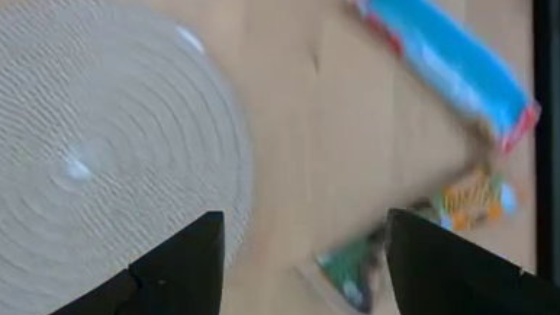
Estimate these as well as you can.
Check which of the point at <338, 151> and the point at <525, 308> is farther from the camera. Answer: The point at <338, 151>, I'd say.
So how far away from us is the point at <507, 93> in this picture? Answer: Somewhere near 11.8 inches.
Give the 3D distance separating the point at <338, 151> and the point at <525, 308>. Answer: Close to 9.1 inches.
Could you estimate how far the point at <306, 74> is from the camera? Answer: It's about 11.6 inches away.
The point at <536, 80> — depth? Answer: 12.9 inches or so.
What's the distance between the point at <536, 80> and the point at <306, 74>? Answer: The distance is about 6.3 inches.
Is the separation between the point at <373, 304> and the camera under 5 inches? Answer yes or no. Answer: no
24 inches: is the point at <38, 52> farther than that from the camera? Answer yes or no. Answer: no
